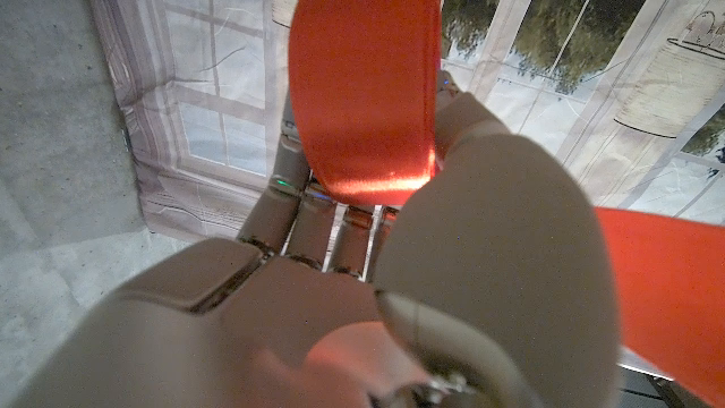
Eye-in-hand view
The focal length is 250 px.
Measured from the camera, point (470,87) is 418 millimeters away.
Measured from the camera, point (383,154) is 87 millimeters away.
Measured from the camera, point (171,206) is 642 millimeters away.
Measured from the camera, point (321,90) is 82 millimeters away.
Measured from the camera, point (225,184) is 581 millimeters away.
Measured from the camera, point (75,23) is 448 millimeters away.
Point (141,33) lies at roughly 439 millimeters from the camera.
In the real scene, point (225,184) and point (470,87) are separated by 540 millimeters, point to point.
